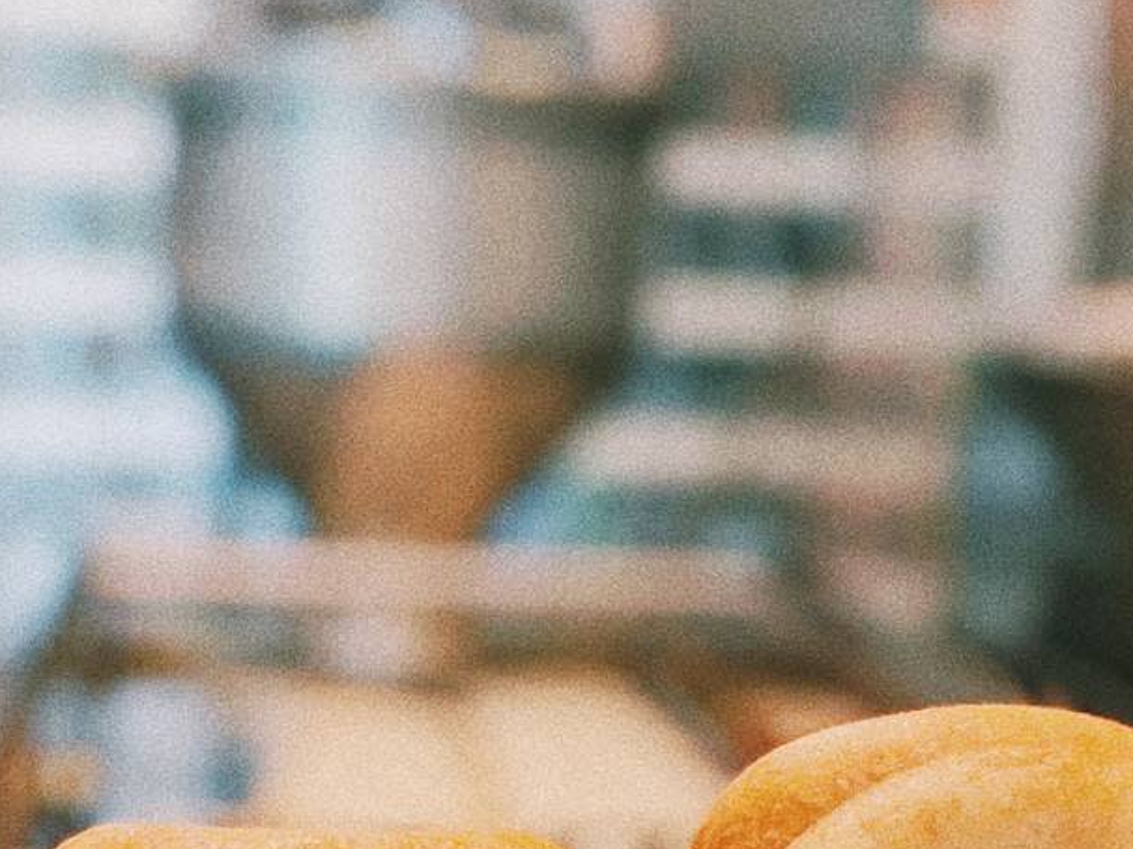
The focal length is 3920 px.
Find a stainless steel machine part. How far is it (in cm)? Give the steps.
Position in the image: (410, 272)
Endpoints: (354, 32), (457, 653)
Span in pixels = sqrt((457 - 354)^2 + (653 - 32)^2) = 629 px
Actual span: about 36.0 cm
Depth = focal length * actual span / span in pixels = 3920 * 36.0 / 629 = 224.4 cm
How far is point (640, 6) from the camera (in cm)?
283.7
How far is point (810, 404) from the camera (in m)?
2.965
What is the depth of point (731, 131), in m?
2.896
